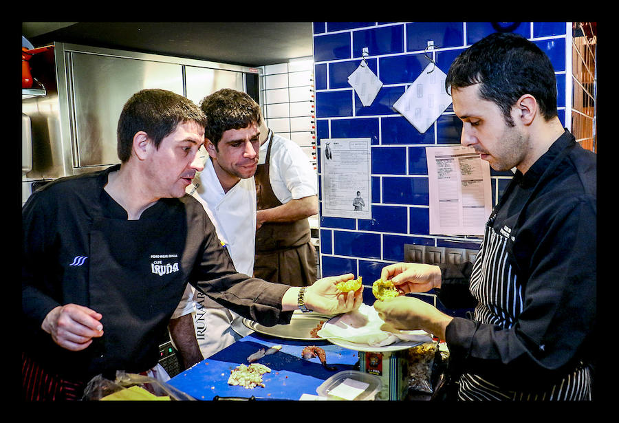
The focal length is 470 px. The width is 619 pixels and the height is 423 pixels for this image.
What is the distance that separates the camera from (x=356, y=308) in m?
1.48

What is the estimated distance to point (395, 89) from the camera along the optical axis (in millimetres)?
1910

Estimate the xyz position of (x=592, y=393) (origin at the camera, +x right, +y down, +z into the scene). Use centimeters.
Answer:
(72, 46, 118)

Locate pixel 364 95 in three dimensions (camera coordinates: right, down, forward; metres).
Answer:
(0.24, -0.49, 1.98)

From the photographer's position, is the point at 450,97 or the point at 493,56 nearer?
the point at 493,56

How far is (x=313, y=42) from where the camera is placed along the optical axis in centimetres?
210

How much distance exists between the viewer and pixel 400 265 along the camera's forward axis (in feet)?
5.32

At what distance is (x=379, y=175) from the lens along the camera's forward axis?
79.0 inches

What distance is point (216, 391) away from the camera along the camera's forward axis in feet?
4.21

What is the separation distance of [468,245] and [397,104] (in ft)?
2.09

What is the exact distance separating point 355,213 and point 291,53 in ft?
4.82

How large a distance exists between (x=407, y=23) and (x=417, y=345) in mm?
1266

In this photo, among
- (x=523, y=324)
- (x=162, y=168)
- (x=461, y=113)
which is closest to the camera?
(x=523, y=324)

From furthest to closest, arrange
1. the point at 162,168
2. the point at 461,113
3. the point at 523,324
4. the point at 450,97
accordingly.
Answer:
the point at 450,97
the point at 162,168
the point at 461,113
the point at 523,324

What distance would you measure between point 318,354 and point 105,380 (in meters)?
0.61

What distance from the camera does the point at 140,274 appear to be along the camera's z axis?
58.2 inches

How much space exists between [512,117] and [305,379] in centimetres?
90

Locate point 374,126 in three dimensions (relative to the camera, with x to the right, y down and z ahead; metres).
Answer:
(0.28, -0.36, 1.98)

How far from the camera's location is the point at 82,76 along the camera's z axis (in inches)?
108

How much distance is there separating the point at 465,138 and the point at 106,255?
1.11 m

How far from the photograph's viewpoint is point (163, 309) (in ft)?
4.94

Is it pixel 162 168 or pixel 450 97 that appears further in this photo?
pixel 450 97

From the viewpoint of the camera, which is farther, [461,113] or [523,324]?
[461,113]
